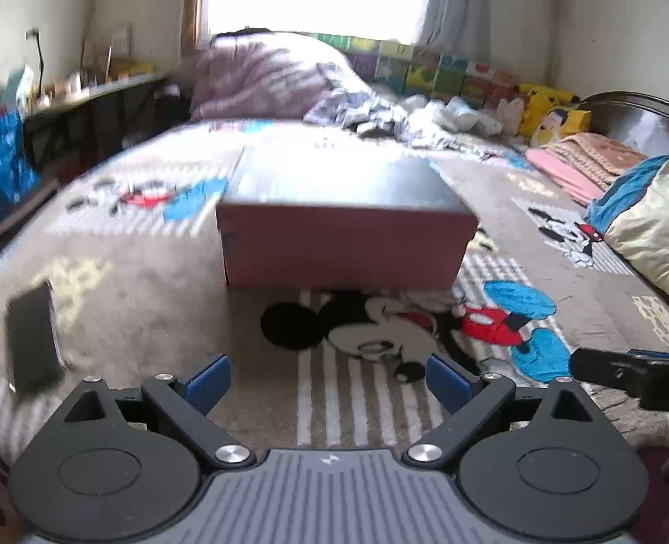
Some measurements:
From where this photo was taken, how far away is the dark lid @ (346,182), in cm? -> roughly 36.4cm
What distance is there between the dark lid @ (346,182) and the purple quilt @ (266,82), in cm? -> roughly 101.5cm
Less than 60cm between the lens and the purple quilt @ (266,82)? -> no
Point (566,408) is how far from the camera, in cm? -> roughly 6.8cm
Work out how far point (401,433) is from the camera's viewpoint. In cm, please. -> roughly 24.2cm
